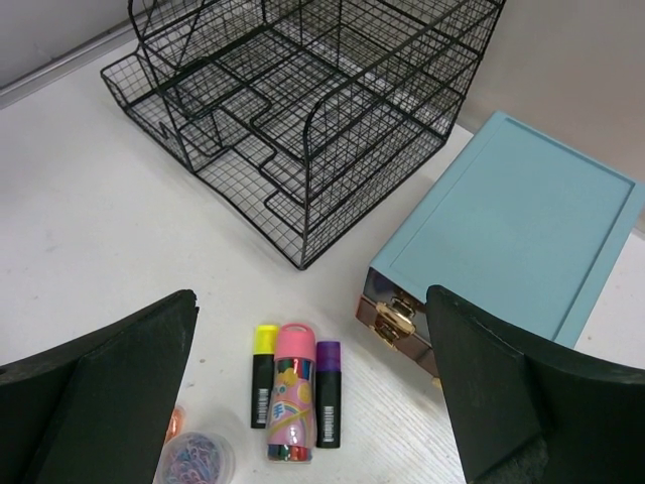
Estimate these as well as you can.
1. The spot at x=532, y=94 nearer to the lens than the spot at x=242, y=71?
Yes
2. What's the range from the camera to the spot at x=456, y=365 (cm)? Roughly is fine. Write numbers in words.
Twelve centimetres
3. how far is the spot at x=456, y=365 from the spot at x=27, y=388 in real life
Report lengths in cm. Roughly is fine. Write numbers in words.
Ten centimetres
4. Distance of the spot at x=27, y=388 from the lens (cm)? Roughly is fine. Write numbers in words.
Seven centimetres
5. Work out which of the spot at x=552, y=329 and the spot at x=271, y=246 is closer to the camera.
The spot at x=552, y=329
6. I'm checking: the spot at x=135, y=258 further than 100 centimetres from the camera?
No
